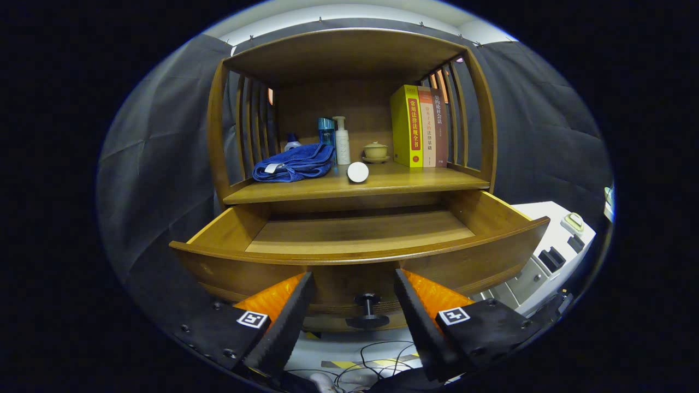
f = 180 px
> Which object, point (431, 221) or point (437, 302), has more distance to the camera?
Point (431, 221), I'd say.
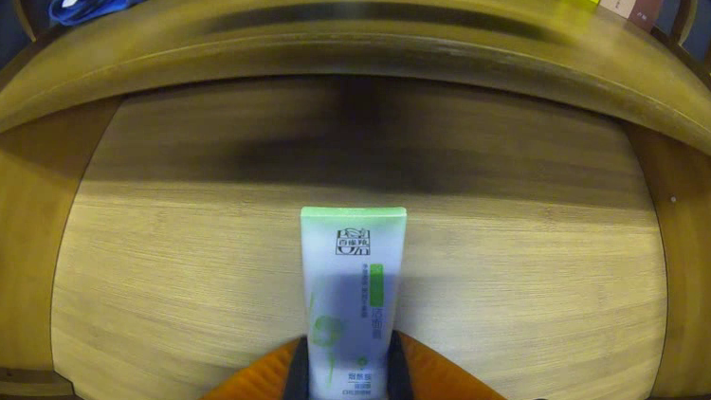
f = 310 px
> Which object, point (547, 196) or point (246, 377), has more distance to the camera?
Point (547, 196), I'd say.
